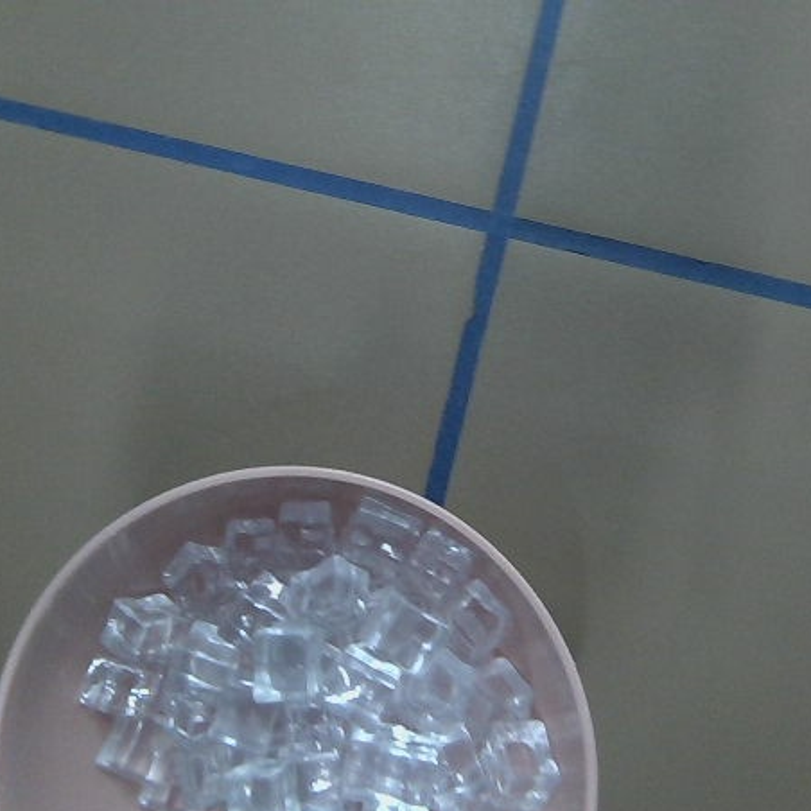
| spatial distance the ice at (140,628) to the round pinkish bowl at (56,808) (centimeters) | 7 |
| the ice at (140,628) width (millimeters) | 26 |
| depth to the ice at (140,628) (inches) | 13 |
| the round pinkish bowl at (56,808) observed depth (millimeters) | 305 |
